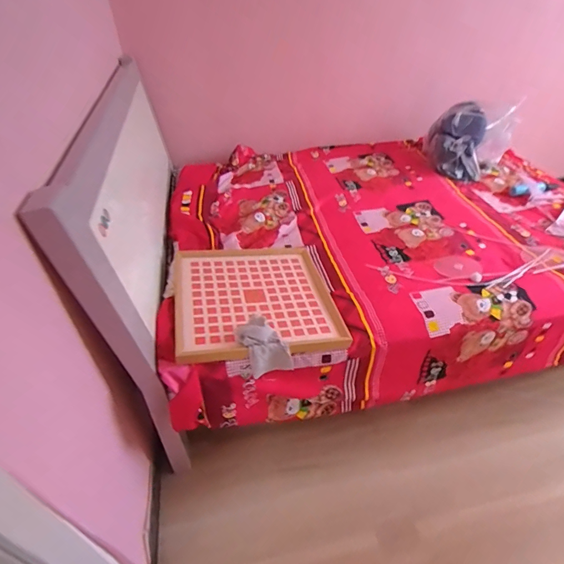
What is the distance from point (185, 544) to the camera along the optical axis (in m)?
1.204

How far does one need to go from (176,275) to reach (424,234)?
1.005m

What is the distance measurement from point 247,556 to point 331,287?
905 millimetres

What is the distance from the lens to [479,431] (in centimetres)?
147.4

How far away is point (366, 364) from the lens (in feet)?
3.723

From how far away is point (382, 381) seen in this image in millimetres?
1207

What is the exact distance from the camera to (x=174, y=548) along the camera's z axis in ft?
3.916

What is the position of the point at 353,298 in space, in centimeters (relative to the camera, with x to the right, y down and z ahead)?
(23.9, 5.6, 123.8)

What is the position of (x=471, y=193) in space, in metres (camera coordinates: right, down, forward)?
(0.936, -0.438, 1.844)

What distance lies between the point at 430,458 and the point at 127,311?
3.849 ft

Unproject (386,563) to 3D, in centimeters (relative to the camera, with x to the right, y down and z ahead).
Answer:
(31.6, 85.3, 113.0)

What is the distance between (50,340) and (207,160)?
1.904 m

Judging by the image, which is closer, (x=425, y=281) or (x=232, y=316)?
(x=232, y=316)

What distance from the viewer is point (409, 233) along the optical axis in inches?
60.70

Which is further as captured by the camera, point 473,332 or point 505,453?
point 505,453

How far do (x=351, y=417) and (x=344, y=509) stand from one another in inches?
12.75

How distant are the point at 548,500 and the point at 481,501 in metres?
0.248

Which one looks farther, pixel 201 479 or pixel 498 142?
pixel 498 142

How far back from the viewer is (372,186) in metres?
1.851

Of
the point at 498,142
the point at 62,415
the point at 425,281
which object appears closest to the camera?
the point at 62,415

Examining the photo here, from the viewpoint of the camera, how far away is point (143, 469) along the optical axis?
1069 millimetres

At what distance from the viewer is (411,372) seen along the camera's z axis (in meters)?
1.225

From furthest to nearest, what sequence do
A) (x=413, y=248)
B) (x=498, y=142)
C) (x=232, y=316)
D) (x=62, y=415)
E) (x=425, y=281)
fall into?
(x=498, y=142), (x=413, y=248), (x=425, y=281), (x=232, y=316), (x=62, y=415)
